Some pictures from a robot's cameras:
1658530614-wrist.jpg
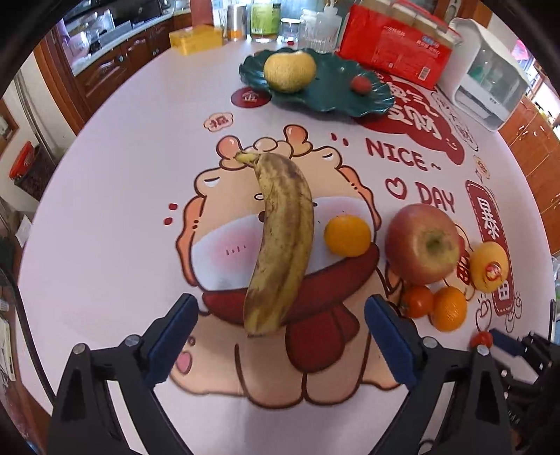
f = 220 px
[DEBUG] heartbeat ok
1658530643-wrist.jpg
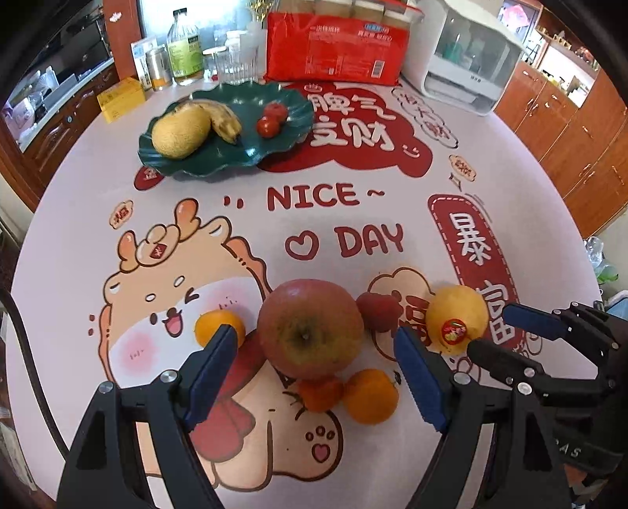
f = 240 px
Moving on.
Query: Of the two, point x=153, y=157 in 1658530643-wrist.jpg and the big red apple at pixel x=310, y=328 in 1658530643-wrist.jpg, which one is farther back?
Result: point x=153, y=157 in 1658530643-wrist.jpg
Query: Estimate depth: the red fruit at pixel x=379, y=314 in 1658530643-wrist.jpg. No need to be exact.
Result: approx. 161 mm
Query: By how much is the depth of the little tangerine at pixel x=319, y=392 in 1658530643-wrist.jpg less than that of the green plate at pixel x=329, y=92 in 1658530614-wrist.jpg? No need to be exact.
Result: 116 mm
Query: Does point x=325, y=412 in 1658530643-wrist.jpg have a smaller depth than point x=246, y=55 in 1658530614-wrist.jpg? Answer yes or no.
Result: yes
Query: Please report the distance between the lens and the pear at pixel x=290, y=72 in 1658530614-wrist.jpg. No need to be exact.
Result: approx. 205 mm
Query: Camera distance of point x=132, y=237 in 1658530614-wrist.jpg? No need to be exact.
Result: approx. 162 mm
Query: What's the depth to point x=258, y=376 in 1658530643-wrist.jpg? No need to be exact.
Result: approx. 162 mm
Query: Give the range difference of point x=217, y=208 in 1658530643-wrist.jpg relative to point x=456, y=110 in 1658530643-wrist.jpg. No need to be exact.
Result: approx. -189 mm
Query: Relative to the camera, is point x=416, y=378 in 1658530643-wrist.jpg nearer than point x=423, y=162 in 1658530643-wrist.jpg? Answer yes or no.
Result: yes
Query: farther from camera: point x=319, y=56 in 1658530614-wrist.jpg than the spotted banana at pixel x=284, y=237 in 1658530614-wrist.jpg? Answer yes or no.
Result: yes
